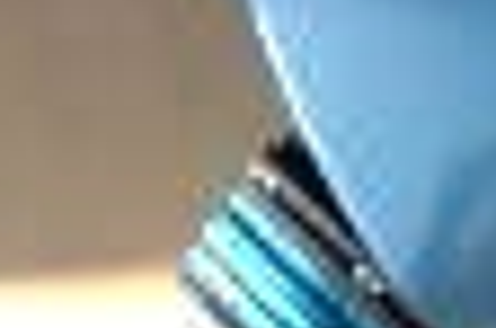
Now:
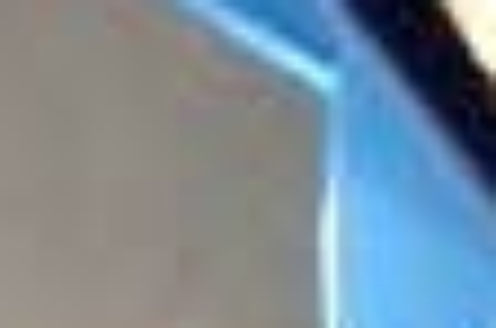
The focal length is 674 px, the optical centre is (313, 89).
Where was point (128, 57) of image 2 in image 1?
out of view
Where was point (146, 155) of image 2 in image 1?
out of view
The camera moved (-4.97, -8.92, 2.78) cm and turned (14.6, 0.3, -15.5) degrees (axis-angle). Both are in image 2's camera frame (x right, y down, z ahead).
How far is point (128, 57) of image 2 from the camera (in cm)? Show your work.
In image 1: out of view, so can't triangulate
Depth ≈ 163.9 cm
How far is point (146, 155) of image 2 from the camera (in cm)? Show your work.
In image 1: out of view, so can't triangulate
Depth ≈ 156.7 cm
